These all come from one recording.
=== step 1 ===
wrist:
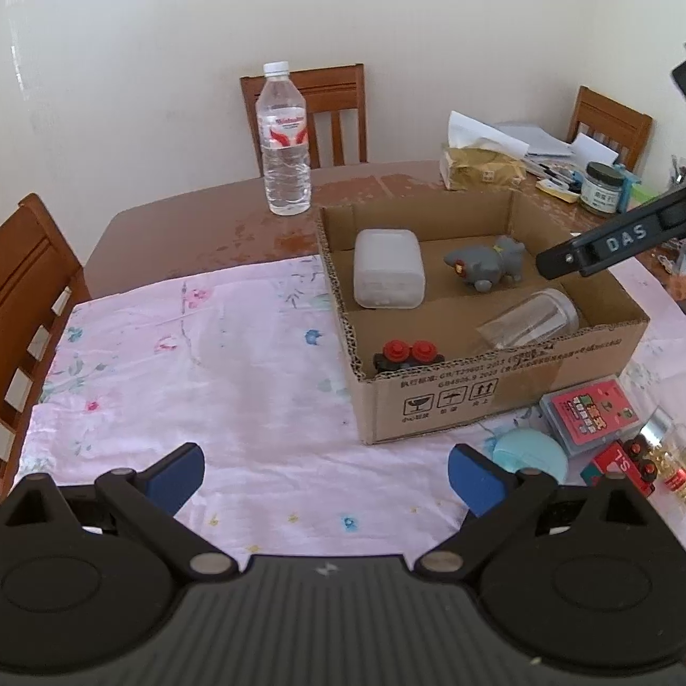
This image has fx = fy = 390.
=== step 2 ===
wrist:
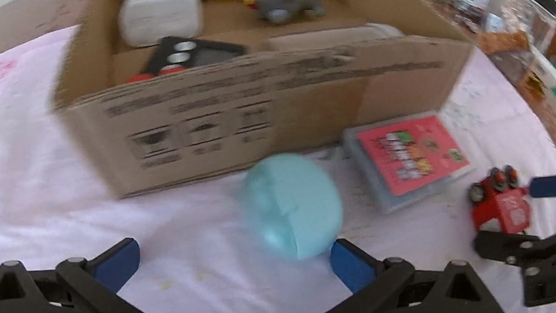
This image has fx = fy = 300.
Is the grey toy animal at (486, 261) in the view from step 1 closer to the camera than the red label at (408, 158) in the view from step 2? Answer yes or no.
no
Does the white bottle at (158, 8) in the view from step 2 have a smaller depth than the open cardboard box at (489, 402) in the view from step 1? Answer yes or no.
yes
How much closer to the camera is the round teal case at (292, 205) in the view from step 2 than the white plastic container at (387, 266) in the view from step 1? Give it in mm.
196 mm
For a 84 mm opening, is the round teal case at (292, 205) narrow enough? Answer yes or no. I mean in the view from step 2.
yes
